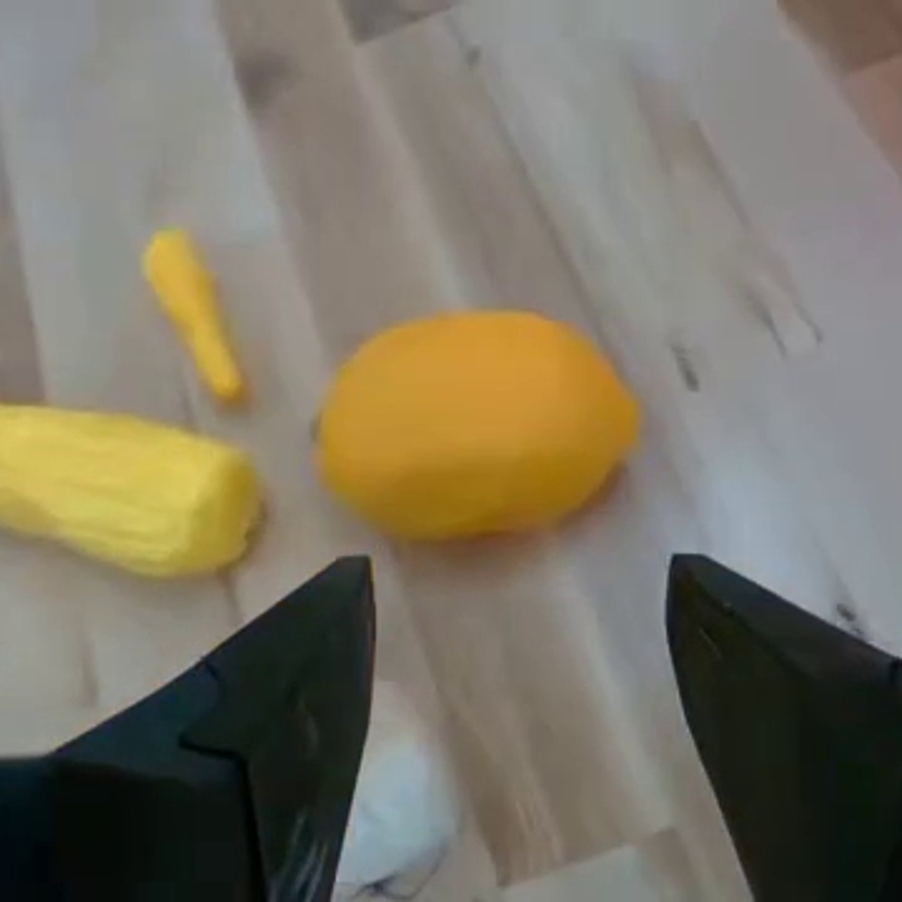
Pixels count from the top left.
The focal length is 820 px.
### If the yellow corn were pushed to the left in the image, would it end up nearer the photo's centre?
no

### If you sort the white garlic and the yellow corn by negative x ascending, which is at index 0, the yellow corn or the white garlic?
the white garlic

